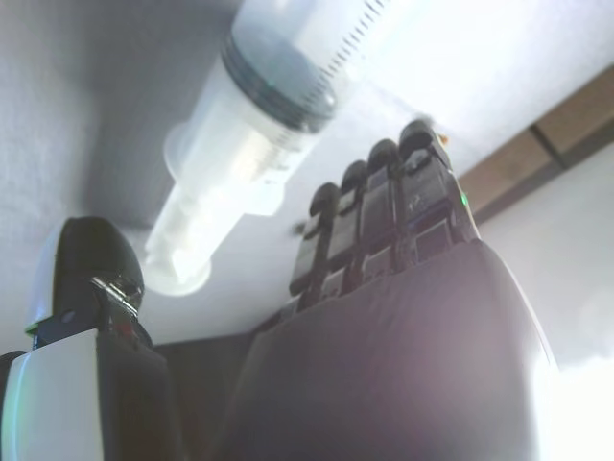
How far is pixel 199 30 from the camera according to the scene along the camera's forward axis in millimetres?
181

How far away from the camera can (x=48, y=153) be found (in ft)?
0.690

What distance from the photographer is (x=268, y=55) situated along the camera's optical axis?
146 mm

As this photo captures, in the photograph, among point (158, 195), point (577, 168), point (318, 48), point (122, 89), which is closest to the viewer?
point (318, 48)

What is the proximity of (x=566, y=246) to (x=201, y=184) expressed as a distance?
0.509m

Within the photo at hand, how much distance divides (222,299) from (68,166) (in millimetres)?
335

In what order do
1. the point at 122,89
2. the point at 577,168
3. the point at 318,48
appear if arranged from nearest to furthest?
the point at 318,48 → the point at 122,89 → the point at 577,168

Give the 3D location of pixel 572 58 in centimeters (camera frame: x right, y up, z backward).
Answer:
(23.8, 18.2, -30.1)

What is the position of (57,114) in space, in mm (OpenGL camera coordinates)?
(-168, 81, -191)

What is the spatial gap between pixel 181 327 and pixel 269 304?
16.2cm

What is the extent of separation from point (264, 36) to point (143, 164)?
0.513 ft

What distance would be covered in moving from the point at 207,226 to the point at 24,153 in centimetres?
12.5

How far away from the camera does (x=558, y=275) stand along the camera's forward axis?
0.472 meters

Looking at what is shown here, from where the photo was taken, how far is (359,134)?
29.3 centimetres

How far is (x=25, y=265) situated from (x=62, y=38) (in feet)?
0.782

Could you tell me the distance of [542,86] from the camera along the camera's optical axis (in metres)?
0.323

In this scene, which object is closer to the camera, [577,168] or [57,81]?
[57,81]

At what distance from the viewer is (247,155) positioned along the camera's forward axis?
18.0 cm

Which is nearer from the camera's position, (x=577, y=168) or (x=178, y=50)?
(x=178, y=50)

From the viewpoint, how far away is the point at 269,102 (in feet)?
0.511

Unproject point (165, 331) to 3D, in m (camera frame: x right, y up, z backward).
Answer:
(-0.295, -0.157, -0.573)

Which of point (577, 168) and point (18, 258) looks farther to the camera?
point (577, 168)

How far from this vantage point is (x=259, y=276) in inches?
19.44
